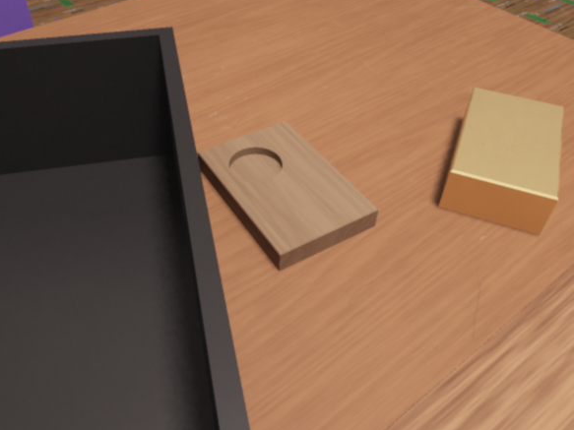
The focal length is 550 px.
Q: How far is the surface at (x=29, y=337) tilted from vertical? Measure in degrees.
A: approximately 90 degrees
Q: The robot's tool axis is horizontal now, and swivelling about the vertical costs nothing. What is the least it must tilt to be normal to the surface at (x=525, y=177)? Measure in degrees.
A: approximately 90 degrees
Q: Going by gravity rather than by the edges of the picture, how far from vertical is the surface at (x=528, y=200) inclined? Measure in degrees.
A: approximately 0 degrees
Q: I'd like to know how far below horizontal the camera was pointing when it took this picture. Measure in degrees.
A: approximately 46 degrees
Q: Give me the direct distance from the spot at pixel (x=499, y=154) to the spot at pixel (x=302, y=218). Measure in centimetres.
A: approximately 9 centimeters
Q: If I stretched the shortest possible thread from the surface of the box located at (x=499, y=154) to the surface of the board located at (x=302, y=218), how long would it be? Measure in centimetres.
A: approximately 3 centimeters
